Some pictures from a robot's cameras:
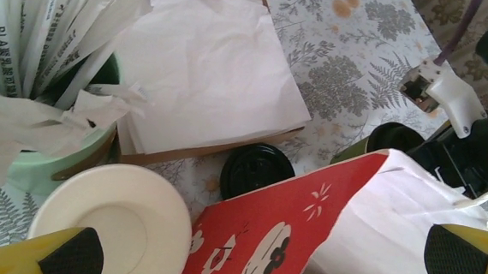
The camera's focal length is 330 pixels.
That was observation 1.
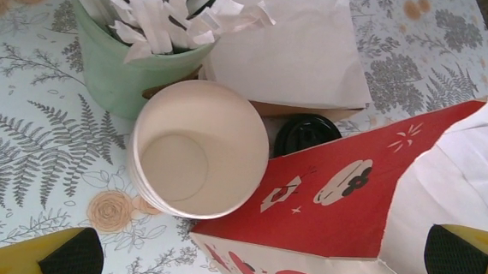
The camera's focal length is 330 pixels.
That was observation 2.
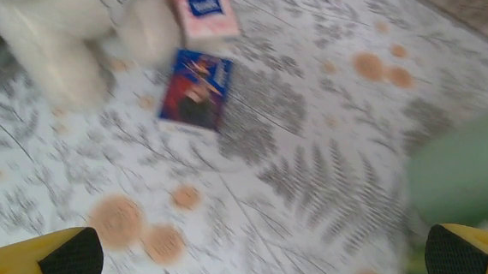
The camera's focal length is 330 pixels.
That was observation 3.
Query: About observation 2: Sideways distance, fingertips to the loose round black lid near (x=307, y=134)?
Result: 5.7 cm to the right.
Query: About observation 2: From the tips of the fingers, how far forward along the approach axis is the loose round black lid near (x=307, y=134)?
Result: Roughly 27.9 cm.
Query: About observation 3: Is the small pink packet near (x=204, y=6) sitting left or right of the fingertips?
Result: Left.
